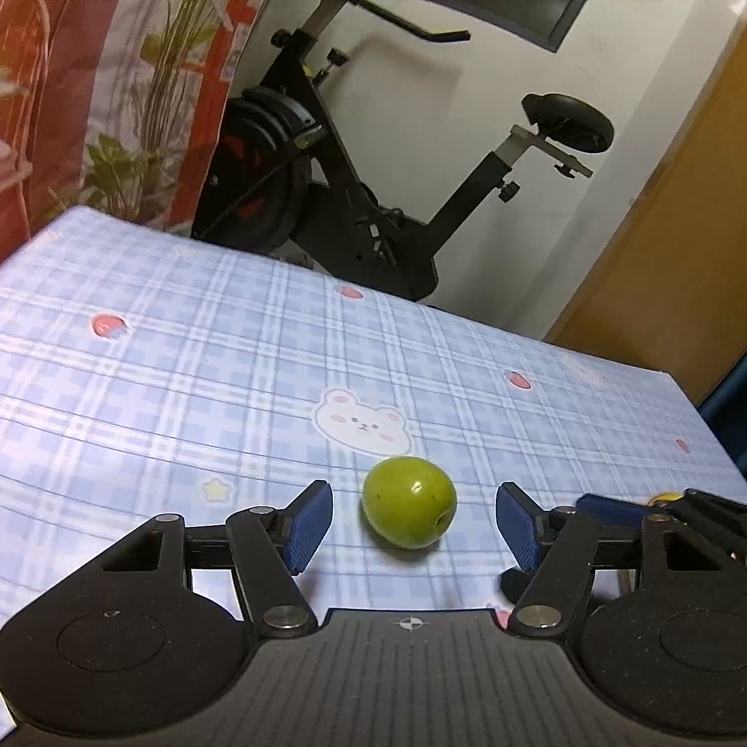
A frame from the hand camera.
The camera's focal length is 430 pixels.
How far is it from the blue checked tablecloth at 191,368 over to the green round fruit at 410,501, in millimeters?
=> approximately 161 millimeters
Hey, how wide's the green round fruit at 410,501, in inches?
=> approximately 1.9 inches
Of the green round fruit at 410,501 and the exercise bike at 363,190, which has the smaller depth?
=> the green round fruit
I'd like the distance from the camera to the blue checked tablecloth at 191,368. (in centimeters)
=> approximately 24.7 centimeters
